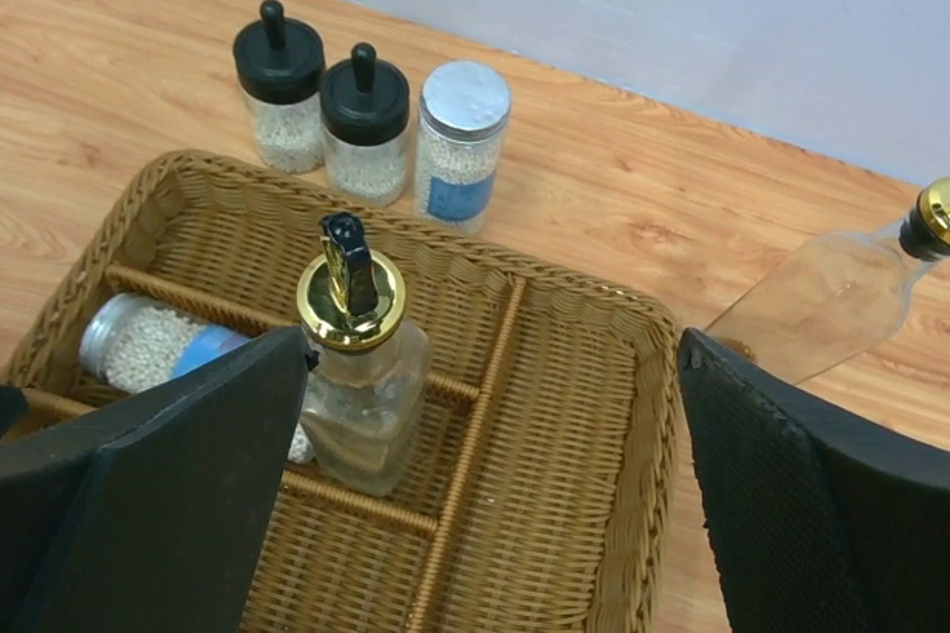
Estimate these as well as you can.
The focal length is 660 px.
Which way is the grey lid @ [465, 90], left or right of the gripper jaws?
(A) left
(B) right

(A)

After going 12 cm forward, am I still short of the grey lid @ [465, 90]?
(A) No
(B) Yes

(B)

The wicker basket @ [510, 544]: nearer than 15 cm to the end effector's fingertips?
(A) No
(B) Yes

(A)

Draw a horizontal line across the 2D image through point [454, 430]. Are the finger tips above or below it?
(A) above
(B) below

(A)

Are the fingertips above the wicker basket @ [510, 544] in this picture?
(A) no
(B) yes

(B)

